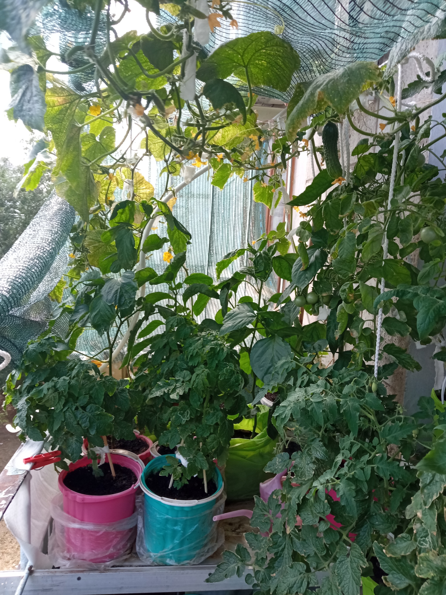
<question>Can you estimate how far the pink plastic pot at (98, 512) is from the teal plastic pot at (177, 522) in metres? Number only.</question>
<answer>0.19</answer>
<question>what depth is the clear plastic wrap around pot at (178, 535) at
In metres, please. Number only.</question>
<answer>1.24</answer>
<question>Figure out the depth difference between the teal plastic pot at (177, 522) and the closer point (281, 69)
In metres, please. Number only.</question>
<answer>0.29</answer>
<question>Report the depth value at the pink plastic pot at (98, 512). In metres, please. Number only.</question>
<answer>1.25</answer>
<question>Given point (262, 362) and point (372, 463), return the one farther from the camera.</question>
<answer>point (262, 362)</answer>
